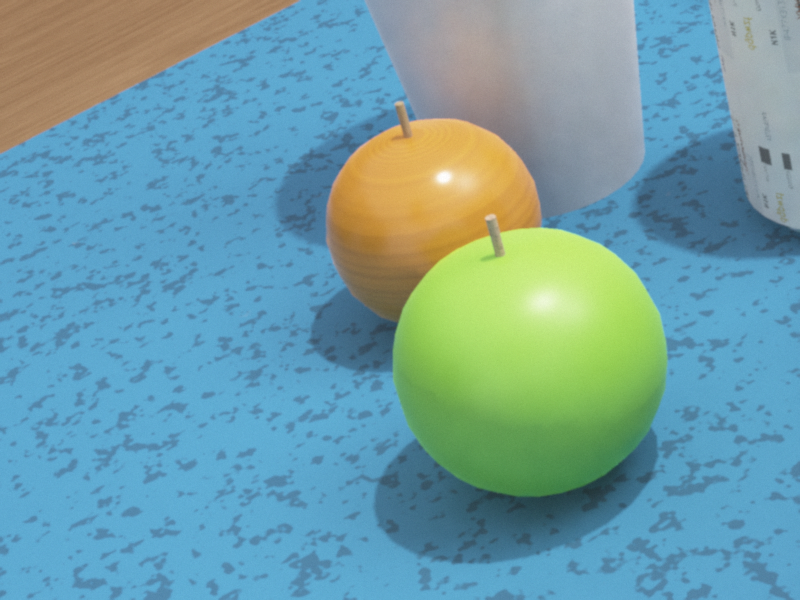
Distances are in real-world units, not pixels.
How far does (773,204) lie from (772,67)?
0.045 m

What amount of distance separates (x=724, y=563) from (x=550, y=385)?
0.055 meters

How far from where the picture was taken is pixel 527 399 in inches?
17.12

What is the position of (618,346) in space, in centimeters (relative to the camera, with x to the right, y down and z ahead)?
(4.9, 1.0, 44.0)

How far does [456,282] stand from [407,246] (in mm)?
68

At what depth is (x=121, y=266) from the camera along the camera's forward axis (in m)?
0.634

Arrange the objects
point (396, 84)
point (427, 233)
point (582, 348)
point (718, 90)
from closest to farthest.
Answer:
point (582, 348) → point (427, 233) → point (718, 90) → point (396, 84)

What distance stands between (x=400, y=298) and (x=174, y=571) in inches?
3.82

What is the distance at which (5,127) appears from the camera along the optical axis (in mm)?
2540

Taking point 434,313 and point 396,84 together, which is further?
point 396,84

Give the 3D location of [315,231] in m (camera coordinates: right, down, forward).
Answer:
(-0.027, -0.022, 0.620)

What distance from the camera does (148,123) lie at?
730mm

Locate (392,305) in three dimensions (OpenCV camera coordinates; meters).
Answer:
(-0.002, 0.001, 0.529)

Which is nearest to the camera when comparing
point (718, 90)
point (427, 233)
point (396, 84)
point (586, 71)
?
point (427, 233)

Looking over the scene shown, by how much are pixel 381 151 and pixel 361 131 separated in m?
0.147

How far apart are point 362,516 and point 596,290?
8.7cm

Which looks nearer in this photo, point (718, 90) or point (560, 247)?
point (560, 247)

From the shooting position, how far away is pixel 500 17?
54.6 centimetres

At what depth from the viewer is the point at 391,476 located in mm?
494

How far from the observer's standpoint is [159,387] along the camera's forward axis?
56.2cm

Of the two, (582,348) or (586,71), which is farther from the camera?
(586,71)

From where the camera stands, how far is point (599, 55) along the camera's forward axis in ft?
1.852

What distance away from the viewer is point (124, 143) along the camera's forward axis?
72.0cm
